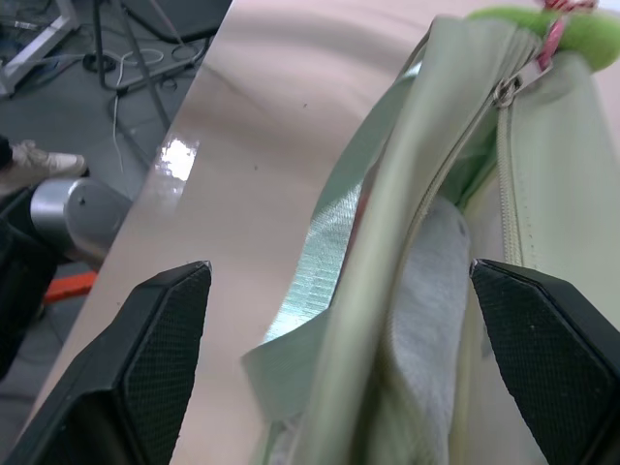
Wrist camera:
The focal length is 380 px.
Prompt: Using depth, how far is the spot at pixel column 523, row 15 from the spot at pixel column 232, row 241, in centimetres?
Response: 20.3

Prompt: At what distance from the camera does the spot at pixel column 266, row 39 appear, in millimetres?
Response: 413

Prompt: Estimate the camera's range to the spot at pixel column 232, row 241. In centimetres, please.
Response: 26.4

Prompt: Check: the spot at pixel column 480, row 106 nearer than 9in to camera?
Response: yep

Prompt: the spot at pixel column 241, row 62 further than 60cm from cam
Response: nope

